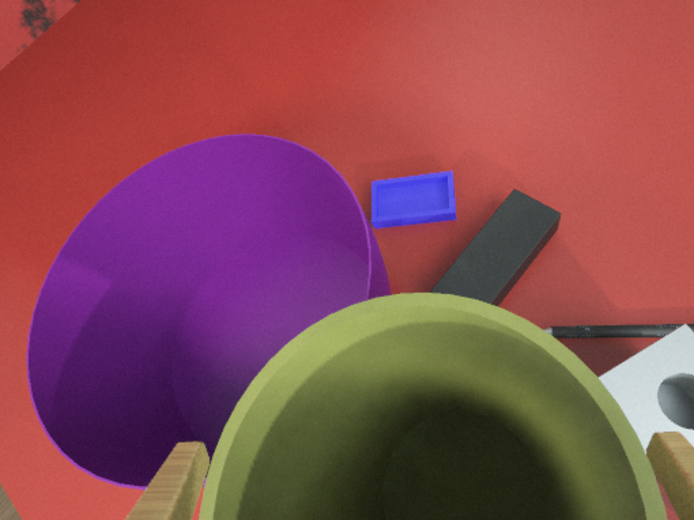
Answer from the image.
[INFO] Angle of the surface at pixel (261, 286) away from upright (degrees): 90 degrees
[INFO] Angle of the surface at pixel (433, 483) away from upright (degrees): 90 degrees
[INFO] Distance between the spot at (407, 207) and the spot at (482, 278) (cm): 11 cm
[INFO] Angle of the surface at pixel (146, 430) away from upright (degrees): 8 degrees
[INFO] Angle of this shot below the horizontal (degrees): 59 degrees
